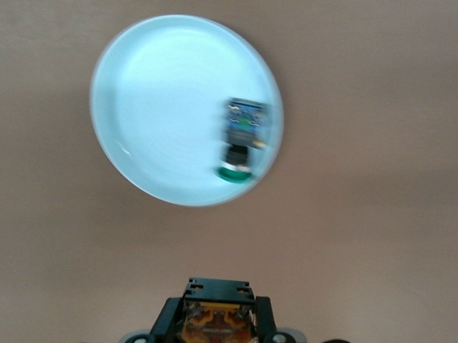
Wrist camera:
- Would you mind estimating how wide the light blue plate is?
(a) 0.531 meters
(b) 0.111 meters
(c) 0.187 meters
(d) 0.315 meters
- (c)
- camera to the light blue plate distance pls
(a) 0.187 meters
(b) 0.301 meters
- (b)
